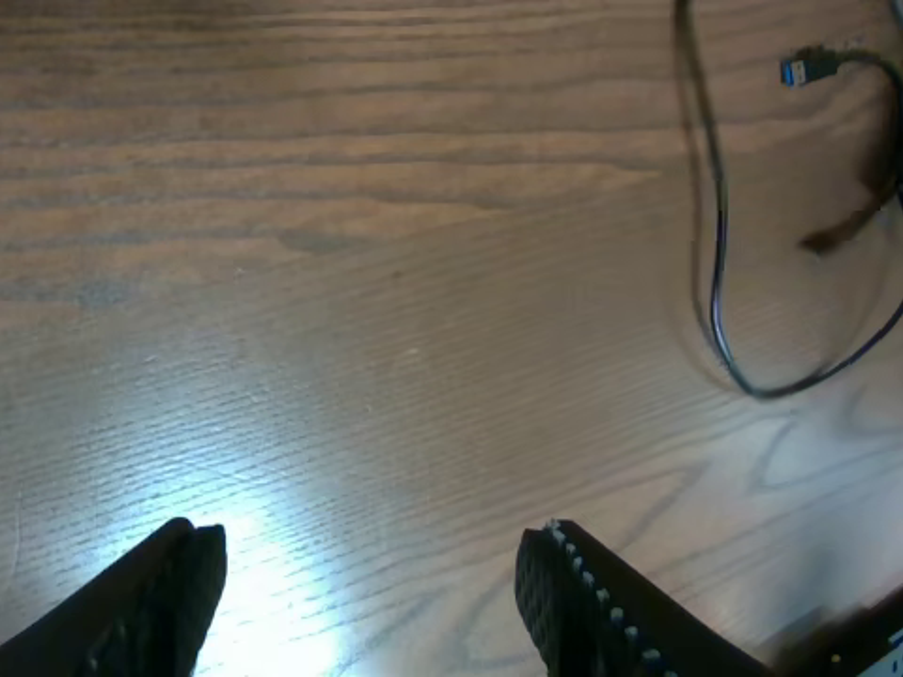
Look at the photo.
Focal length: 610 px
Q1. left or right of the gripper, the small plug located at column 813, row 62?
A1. I'd say right.

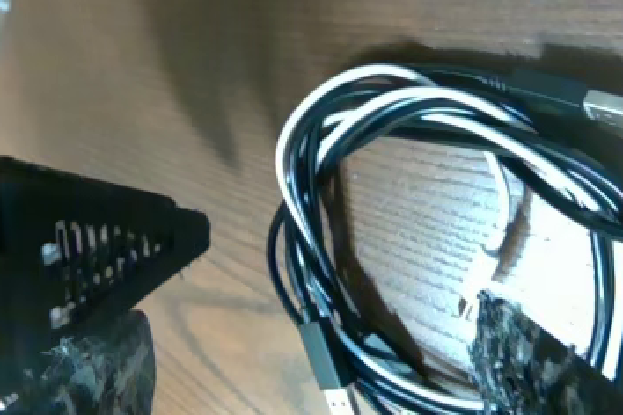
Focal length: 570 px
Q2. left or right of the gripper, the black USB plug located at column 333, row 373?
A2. I'd say right.

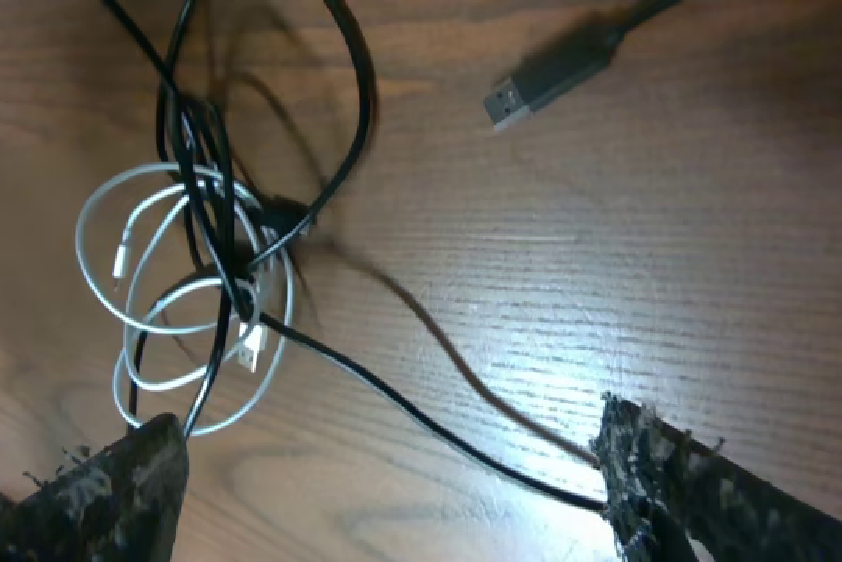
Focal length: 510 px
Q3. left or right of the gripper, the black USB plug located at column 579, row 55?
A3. I'd say right.

